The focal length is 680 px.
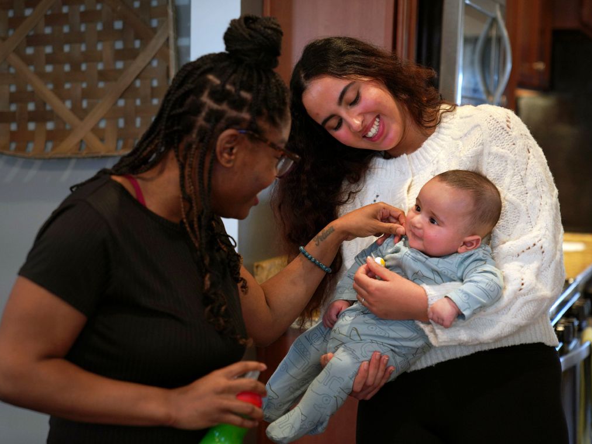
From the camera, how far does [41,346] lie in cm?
97

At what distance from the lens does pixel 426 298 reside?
1.39m

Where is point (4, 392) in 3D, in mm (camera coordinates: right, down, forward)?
(-413, 243, 974)

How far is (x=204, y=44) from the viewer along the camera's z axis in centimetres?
214

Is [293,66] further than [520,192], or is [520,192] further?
[293,66]

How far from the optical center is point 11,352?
3.13ft

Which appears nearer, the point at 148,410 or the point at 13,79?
the point at 148,410

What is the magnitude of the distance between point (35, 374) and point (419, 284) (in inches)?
31.8

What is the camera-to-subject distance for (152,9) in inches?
85.5

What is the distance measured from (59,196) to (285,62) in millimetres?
915

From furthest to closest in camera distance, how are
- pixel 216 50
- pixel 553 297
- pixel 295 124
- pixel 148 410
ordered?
pixel 216 50, pixel 295 124, pixel 553 297, pixel 148 410

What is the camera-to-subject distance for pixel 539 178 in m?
1.48

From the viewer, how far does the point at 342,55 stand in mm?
1581

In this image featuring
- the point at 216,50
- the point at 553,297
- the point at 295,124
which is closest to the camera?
the point at 553,297

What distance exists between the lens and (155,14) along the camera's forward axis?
85.5 inches

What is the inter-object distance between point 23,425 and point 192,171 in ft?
5.72

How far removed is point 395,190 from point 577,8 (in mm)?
2974

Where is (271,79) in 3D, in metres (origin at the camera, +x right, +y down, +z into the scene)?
(-0.04, -0.24, 1.16)

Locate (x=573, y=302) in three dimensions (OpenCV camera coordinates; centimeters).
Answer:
(102, 30, 250)

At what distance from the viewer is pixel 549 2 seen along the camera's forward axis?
3942 millimetres

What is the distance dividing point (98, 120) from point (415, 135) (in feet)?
3.75

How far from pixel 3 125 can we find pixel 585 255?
2738mm

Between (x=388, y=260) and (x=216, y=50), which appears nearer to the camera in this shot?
(x=388, y=260)
